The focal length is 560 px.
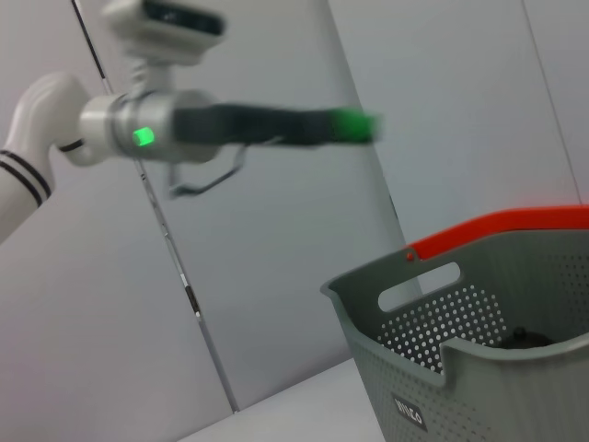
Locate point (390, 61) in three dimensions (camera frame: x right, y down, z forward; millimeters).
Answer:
(129, -232, 803)

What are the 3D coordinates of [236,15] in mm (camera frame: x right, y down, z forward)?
(-97, -313, 843)

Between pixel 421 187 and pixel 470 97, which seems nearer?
pixel 470 97

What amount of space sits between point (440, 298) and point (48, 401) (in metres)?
0.56

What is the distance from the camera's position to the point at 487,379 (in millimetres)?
336

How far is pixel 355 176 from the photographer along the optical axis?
0.91 meters

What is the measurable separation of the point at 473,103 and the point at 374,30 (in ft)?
0.71

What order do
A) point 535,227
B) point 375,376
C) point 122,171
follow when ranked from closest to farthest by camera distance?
point 375,376 < point 535,227 < point 122,171

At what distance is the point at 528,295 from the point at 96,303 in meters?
0.58

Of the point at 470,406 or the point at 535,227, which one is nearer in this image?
the point at 470,406

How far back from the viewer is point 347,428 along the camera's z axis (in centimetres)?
68.1

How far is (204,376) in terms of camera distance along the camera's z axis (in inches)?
33.40

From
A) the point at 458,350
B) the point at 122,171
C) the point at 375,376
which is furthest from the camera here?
the point at 122,171

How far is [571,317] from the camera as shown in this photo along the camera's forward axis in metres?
0.62

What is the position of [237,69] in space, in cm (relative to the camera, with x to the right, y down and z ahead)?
(-9.5, -23.3, 84.7)

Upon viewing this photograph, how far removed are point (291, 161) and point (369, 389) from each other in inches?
16.34

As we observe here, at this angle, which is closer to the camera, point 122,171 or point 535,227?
point 535,227

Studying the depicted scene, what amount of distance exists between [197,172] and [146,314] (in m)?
0.22

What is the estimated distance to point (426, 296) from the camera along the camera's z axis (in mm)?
667

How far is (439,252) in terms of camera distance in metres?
0.67

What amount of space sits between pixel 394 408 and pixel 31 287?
1.773 ft

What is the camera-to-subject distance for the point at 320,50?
88.7cm

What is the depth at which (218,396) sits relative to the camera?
0.85m
